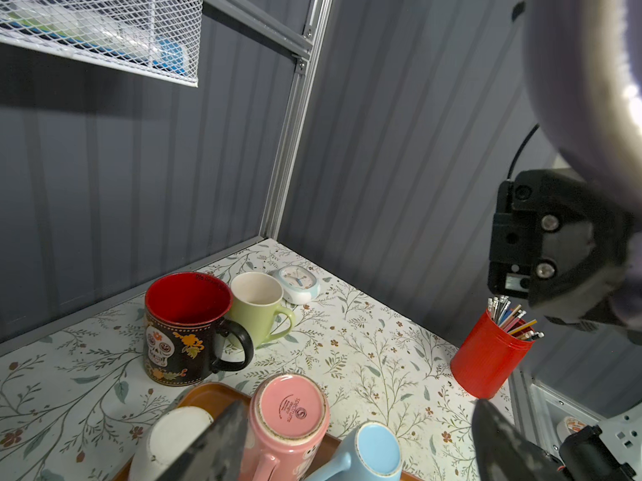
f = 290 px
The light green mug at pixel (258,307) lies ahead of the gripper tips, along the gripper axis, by 29.4 cm.
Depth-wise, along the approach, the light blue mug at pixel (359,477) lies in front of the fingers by 10.4 cm.
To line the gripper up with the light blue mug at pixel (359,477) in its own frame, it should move 0.3 cm to the right and 23.8 cm down.
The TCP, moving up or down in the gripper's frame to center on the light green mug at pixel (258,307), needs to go 17.4 cm down.
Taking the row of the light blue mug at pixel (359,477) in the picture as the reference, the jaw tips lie above it.
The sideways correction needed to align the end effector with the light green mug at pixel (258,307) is 14.8 cm to the left.
